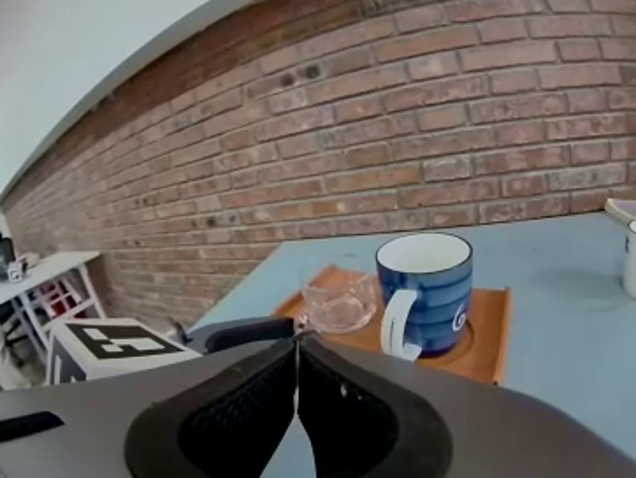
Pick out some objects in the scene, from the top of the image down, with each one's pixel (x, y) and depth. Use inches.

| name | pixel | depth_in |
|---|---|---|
| blue mug | [426, 280] | 6.7 |
| orange tray | [480, 354] | 7.1 |

